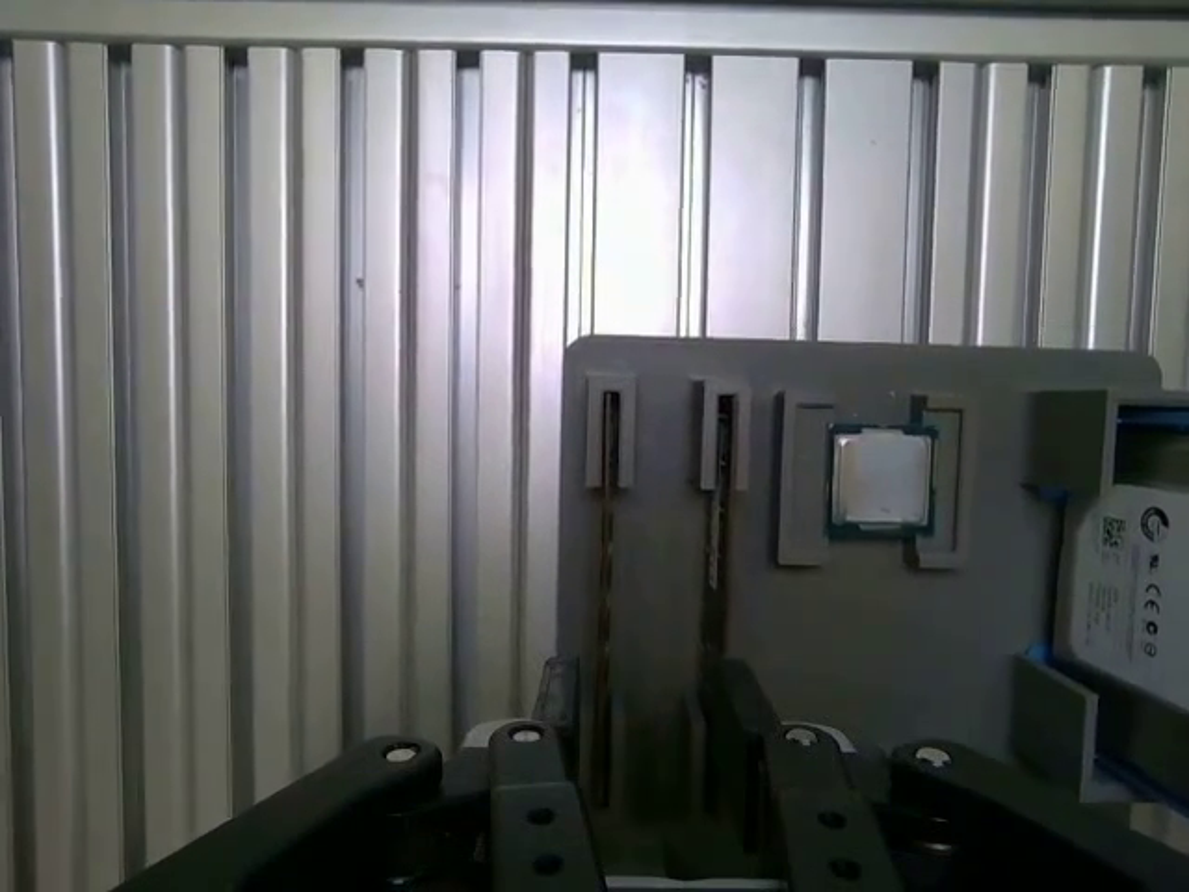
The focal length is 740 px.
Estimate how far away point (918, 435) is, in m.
0.24
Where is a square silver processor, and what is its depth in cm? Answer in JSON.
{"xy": [881, 482], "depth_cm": 23.7}
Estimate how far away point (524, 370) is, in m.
0.25
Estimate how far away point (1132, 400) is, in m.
0.21
